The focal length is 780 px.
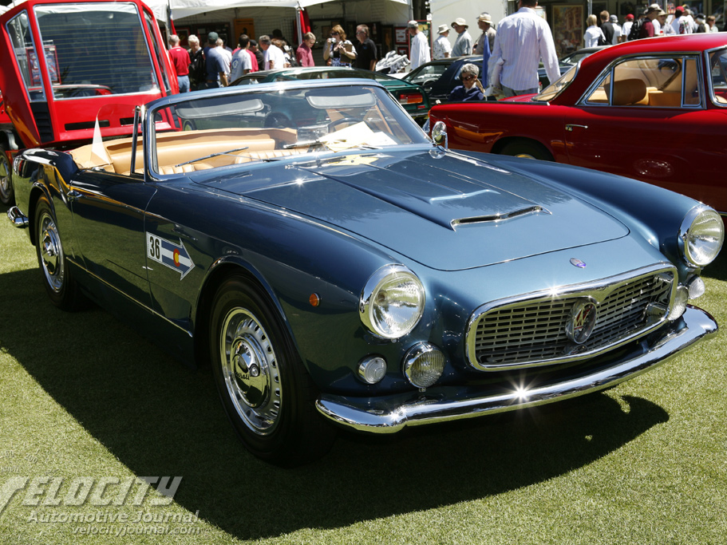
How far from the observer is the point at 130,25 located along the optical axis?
8.43m

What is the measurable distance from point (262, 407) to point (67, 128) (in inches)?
242

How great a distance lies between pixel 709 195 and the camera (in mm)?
4955

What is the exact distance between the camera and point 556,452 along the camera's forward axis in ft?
9.51

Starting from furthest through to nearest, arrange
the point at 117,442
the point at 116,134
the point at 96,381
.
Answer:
the point at 116,134 → the point at 96,381 → the point at 117,442

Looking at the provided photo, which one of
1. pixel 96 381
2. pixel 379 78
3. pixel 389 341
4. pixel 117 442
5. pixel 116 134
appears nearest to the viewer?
pixel 389 341

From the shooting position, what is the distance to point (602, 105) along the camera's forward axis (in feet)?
18.9

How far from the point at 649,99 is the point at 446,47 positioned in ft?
37.0

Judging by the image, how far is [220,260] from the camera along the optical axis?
284 cm

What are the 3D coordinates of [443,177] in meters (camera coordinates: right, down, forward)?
(0.35, -0.41, 3.38)

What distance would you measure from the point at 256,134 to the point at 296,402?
64.7 inches

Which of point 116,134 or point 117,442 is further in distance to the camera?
point 116,134

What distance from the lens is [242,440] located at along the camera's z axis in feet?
9.74

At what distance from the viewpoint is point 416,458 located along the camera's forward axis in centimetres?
292

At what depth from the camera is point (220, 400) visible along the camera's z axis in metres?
3.33

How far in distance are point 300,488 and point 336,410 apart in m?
0.49

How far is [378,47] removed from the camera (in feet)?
69.7

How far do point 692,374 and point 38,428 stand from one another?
2.88m

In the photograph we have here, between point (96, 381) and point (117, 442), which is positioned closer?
point (117, 442)

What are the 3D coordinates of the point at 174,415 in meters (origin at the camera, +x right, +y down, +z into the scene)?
(-0.82, 0.62, 3.36)

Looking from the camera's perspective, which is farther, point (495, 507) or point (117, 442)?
point (117, 442)

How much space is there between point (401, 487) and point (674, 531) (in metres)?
0.89

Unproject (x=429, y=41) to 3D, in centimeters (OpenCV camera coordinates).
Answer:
(189, -662, 2220)
